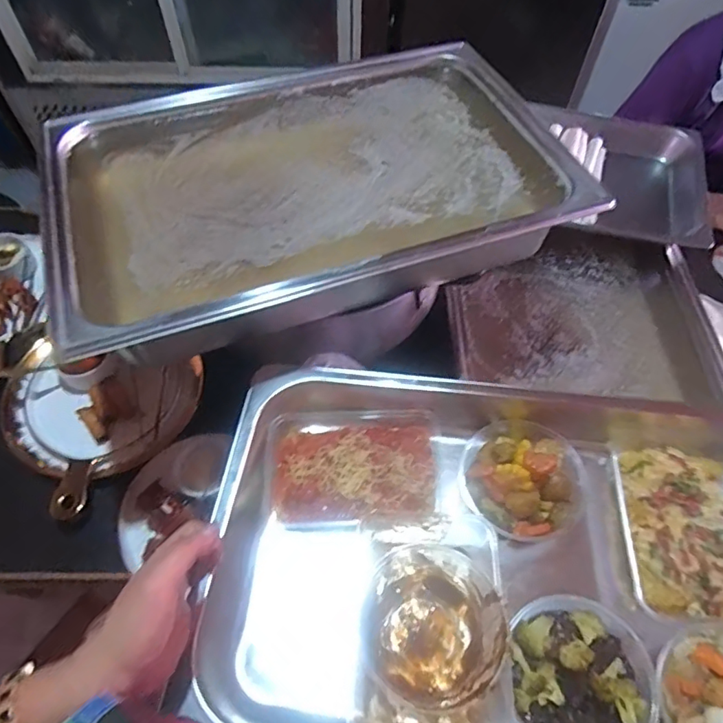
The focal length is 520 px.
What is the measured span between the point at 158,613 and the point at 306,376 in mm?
260

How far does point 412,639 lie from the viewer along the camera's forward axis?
44.7 cm

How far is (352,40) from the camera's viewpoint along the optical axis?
1.449 metres

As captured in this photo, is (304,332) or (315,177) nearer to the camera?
(315,177)

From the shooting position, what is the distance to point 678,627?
1.403 ft

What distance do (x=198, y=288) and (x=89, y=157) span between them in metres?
0.265

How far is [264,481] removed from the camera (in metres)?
0.524

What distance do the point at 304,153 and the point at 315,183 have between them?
0.179 feet

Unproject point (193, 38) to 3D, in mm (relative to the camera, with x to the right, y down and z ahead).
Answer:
(-476, -915, 1481)

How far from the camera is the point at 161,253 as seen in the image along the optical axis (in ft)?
1.682

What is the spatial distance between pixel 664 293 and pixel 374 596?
26.54 inches

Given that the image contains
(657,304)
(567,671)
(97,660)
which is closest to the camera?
(97,660)

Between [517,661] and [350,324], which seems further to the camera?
[350,324]

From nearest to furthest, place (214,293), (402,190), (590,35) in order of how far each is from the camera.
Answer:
(214,293)
(402,190)
(590,35)

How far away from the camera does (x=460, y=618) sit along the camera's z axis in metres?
0.457

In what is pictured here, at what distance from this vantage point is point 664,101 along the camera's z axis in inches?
36.37

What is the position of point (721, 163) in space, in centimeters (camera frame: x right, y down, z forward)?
(67.4, -37.1, 97.7)

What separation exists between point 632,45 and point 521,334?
1239 mm

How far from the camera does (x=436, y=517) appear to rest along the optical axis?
0.468 meters

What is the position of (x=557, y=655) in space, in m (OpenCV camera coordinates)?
(0.155, 0.233, 0.413)

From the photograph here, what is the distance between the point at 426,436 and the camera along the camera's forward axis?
1.754 feet

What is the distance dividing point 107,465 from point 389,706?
1.469 feet

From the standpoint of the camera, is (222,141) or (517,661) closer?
(517,661)
